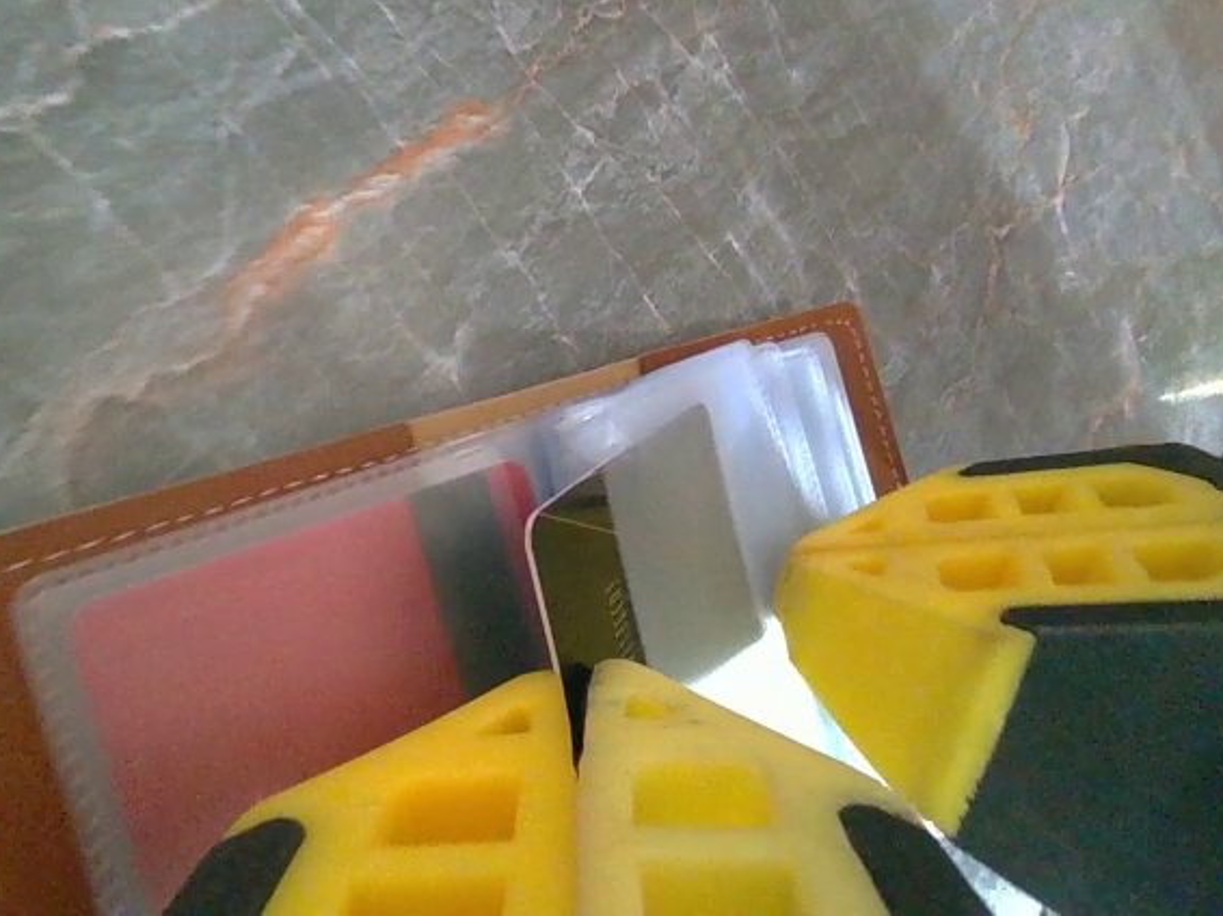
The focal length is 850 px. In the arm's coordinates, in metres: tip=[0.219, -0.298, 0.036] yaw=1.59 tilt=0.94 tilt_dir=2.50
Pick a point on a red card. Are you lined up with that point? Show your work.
Red card: pixel (251, 681)
Going straight down, the gripper lands at: (476, 697)
Offset right in the picture ≈ -0.031 m
Offset up in the picture ≈ 0.004 m
Picture right, in the arm's axes = (cos(yaw), sin(yaw)) = (cos(1.59), sin(1.59)) = (-0.019, 1.000)
Picture up, in the arm's axes = (-sin(yaw), cos(yaw)) = (-1.000, -0.019)
Move = offset right · picture right + offset up · picture up = -0.031 · (-0.019, 1.000) + 0.004 · (-1.000, -0.019) = (-0.003, -0.031) m
Goal = tip + move = (0.219, -0.298) + (-0.003, -0.031) = (0.216, -0.329) m
Distance to move = √((-0.003)² + (-0.031)²) = 0.031 m
Lined up (within 0.02 m)? 0.031 ≥ 0.02, so no
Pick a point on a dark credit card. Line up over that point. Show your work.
Dark credit card: pixel (608, 590)
Going straight down, the gripper lands at: (476, 697)
Offset right in the picture ≈ 0.010 m
Offset up in the picture ≈ 0.014 m
Picture right, in the arm's axes = (cos(yaw), sin(yaw)) = (cos(1.59), sin(1.59)) = (-0.019, 1.000)
Picture up, in the arm's axes = (-sin(yaw), cos(yaw)) = (-1.000, -0.019)
Move = offset right · picture right + offset up · picture up = 0.010 · (-0.019, 1.000) + 0.014 · (-1.000, -0.019) = (-0.014, 0.010) m
Goal = tip + move = (0.219, -0.298) + (-0.014, 0.010) = (0.205, -0.288) m
Distance to move = √((-0.014)² + 0.010²) = 0.017 m
Already lined up (within 0.02 m)? 0.017 < 0.02, so yes
